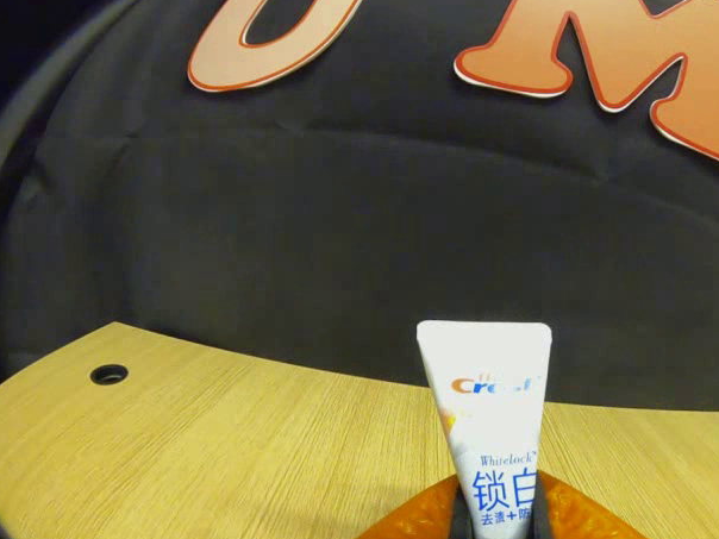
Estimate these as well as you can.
Prompt: The toothpaste tube at pixel x=491, y=426 to the wooden desktop at pixel x=218, y=472, how far, in millimeters? Digits only.
Response: 312

Prompt: 200 mm — is the toothpaste tube at pixel x=491, y=426 closer than that to the camera? Yes or no?
Response: Yes

Prompt: Range to the wooden desktop at pixel x=218, y=472, in millimeters? Digits only.
Response: 295

Prompt: Between the surface at x=294, y=205 and the surface at x=682, y=520, which is nearer the lens?
Response: surface at x=682, y=520

Prompt: Is it the surface at x=480, y=220 or the surface at x=313, y=238 that's closer to the camera?
Response: surface at x=480, y=220

Prompt: Less than 1100 mm between the lens and the surface at x=252, y=357? Yes or no?
Response: Yes

Prompt: What distance is the surface at x=435, y=308 from the camera at, in millimeters? Digits only.
Response: 434

Prompt: Tell me the distance from the camera to the surface at x=220, y=386. Measure in millimeters. Digits only.
Response: 451

